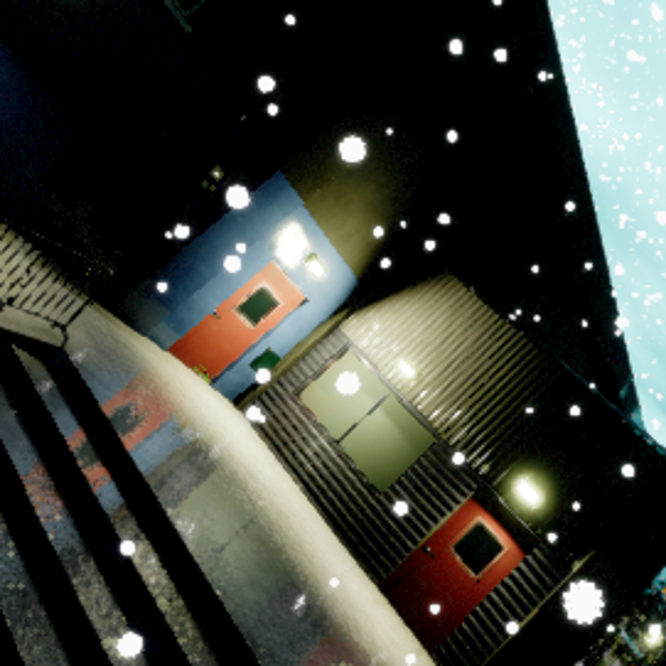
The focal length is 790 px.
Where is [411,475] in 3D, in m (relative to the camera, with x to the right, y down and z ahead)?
(1.51, 2.59, 14.42)

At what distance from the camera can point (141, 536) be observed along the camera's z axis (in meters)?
7.80

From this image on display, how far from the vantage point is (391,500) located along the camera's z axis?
14.4 meters

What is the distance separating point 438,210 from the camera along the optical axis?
54.4ft

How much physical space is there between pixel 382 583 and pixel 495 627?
218 centimetres

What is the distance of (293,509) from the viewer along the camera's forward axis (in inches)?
519

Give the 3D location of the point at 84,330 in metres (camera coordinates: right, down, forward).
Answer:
(-3.09, -0.05, 11.10)

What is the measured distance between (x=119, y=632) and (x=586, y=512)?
331 inches

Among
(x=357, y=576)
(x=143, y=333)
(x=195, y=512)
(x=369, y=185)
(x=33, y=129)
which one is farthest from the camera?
(x=369, y=185)

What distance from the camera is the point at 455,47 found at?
5.82m

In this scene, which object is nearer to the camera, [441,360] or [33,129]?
[33,129]

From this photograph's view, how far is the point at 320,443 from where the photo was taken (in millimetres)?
15556

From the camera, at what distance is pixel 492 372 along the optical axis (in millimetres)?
14694

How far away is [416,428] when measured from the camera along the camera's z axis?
15.0 m

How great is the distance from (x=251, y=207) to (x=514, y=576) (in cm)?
753

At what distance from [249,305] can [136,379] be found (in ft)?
14.7

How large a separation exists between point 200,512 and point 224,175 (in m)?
6.61

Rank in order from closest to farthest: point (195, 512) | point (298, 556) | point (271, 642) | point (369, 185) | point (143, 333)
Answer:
1. point (271, 642)
2. point (195, 512)
3. point (298, 556)
4. point (143, 333)
5. point (369, 185)

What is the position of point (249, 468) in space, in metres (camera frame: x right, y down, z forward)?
(-1.18, 2.10, 12.90)

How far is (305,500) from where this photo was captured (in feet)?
48.8

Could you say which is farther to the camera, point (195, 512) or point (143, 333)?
point (143, 333)

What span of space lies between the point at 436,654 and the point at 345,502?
3.19 m

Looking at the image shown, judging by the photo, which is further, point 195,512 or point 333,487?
point 333,487
